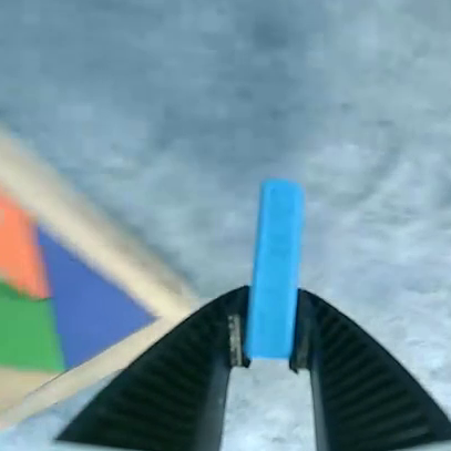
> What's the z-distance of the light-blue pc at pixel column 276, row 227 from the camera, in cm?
Around 11 cm.
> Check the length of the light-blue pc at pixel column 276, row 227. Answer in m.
Somewhere around 0.04 m.
